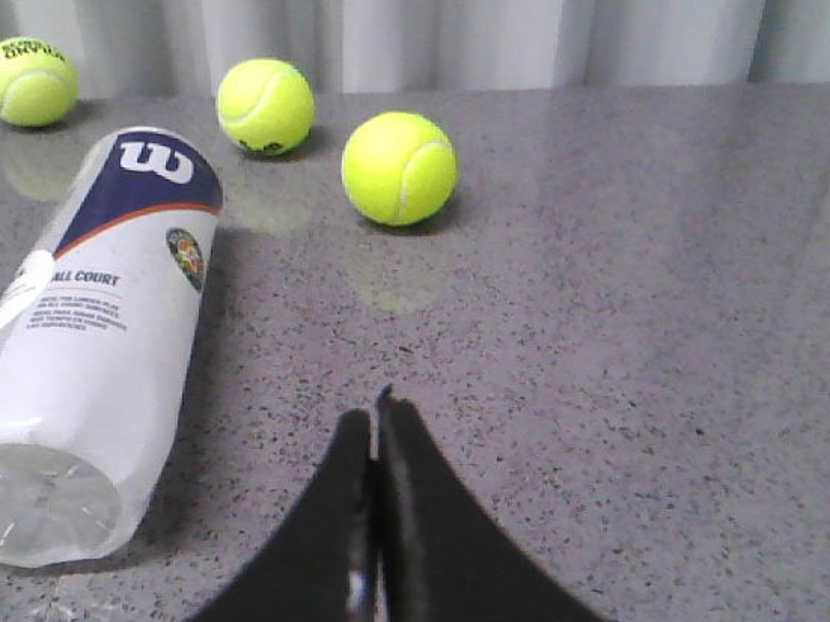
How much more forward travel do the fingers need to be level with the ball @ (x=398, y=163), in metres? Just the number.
0.306

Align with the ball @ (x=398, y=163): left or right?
right

